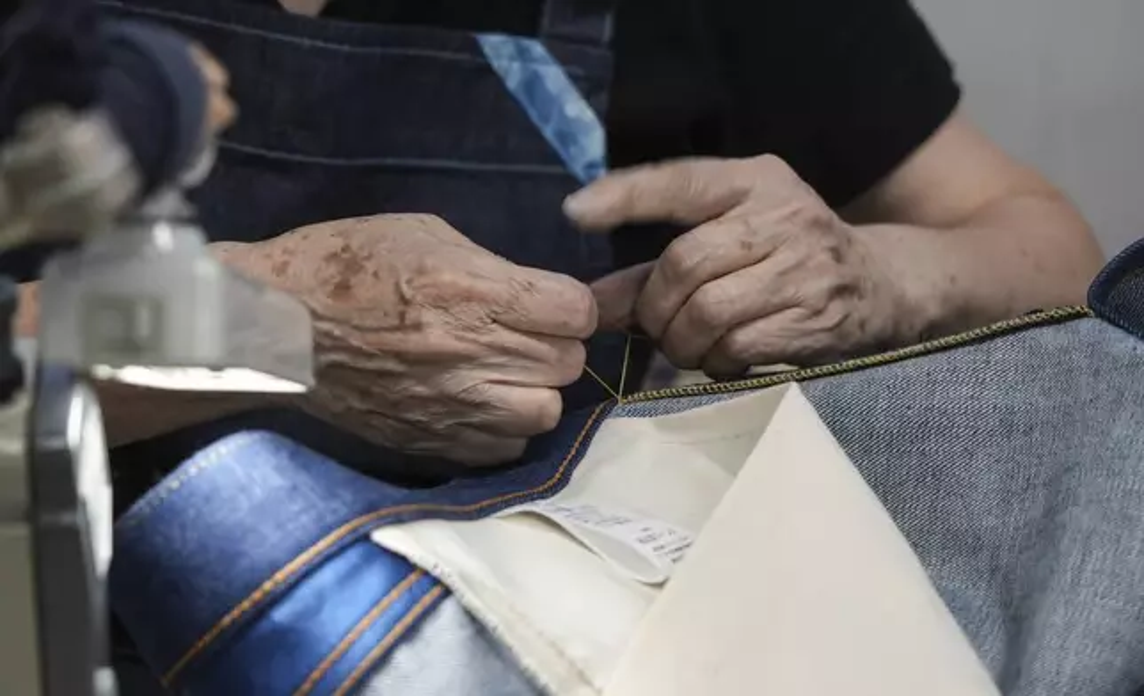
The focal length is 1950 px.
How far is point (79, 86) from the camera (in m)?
0.438
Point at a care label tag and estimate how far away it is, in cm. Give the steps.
Pixel: (619, 537)
Edges: (507, 510), (683, 558)
Span in the image = √((683 − 507)² + (558 − 510)²) = 182 px
Physical span ≈ 6.3 cm
Depth = focal length × physical span / span in the image = 1950 × 6.3 / 182 = 67.5 cm
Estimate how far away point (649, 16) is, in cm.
91.4
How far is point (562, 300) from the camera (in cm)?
75.2
